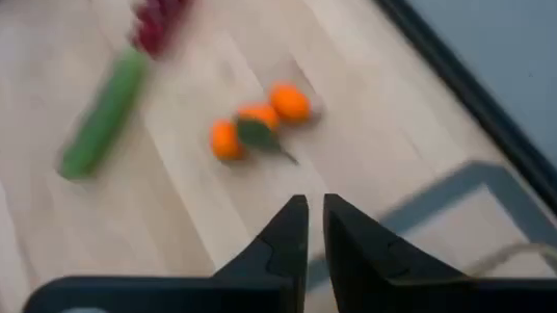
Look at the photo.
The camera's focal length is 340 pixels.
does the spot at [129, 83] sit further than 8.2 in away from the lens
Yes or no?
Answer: Yes
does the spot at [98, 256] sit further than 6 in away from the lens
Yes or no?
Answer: Yes
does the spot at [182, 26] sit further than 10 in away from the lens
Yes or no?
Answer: Yes
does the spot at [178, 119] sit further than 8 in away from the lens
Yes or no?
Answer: Yes
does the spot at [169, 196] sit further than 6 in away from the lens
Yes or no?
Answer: Yes
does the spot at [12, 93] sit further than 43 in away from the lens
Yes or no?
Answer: No
